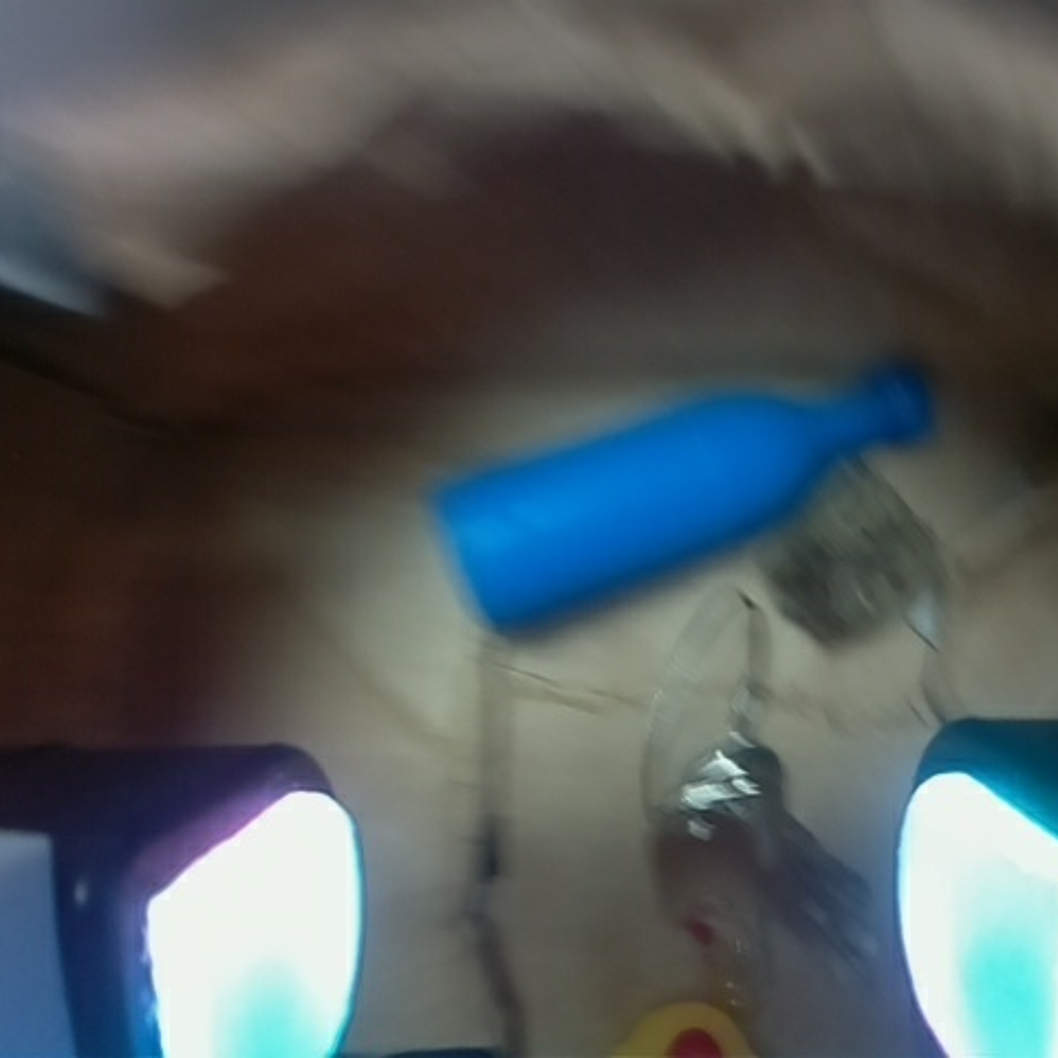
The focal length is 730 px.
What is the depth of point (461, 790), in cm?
16.1
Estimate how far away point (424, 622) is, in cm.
16.8
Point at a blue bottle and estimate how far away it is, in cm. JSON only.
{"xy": [556, 530], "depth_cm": 14.3}
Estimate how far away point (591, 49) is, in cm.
9.0
